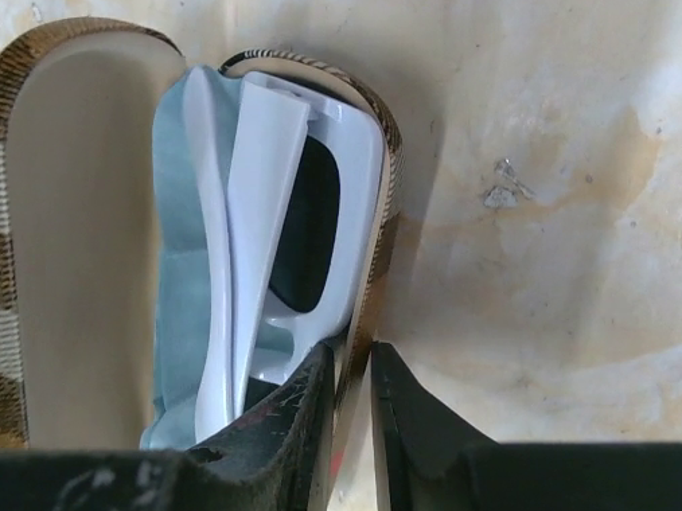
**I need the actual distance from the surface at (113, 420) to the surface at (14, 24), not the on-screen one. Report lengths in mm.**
144 mm.

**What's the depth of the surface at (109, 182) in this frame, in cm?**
12 cm.

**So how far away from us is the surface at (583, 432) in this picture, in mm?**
132 mm.

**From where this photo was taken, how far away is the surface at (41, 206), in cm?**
10 cm.

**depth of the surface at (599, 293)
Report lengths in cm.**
12 cm.

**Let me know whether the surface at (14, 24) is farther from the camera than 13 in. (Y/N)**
N.

